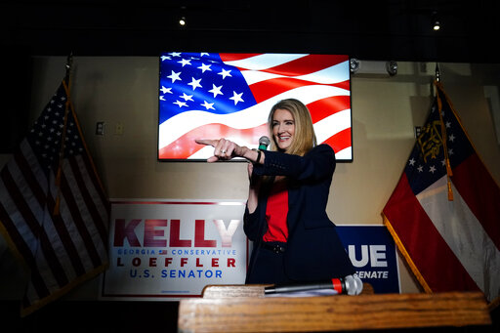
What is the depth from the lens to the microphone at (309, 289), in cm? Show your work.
Edges: (264, 288), (363, 285)
Actual size across the line of sight ≈ 25.4 cm
Size in pixels = √((363 - 264)² + (288 - 285)²) = 99 px
Focal length ≈ 330 px
Depth = focal length × actual size / size in pixels = 330 × 25.4 / 99 = 84.7 cm
